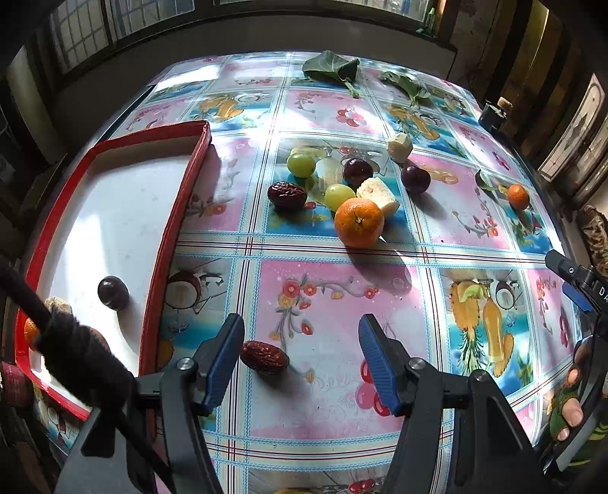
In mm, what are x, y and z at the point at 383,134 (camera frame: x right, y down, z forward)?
(103, -155, 255)

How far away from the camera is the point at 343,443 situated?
0.372ft

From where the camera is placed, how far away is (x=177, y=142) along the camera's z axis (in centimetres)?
22.1

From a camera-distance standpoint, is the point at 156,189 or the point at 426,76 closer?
the point at 156,189

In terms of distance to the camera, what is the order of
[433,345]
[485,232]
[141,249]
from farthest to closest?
[485,232], [141,249], [433,345]

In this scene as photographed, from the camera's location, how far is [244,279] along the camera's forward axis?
16.3cm

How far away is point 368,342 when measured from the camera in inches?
3.85

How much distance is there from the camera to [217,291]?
15.8 centimetres

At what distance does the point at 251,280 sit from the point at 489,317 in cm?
20.7

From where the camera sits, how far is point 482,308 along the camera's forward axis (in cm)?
15.8

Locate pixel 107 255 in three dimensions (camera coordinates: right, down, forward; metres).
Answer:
(-0.179, -0.001, 0.161)

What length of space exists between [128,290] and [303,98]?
1.078ft

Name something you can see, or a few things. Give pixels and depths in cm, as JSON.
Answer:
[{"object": "red tray", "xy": [173, 213], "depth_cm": 15.2}]

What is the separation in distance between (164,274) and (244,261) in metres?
0.061

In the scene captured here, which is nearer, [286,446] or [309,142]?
[286,446]

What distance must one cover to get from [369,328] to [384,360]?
2.3 cm

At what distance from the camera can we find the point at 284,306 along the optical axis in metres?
0.156

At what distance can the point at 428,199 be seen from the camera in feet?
0.685
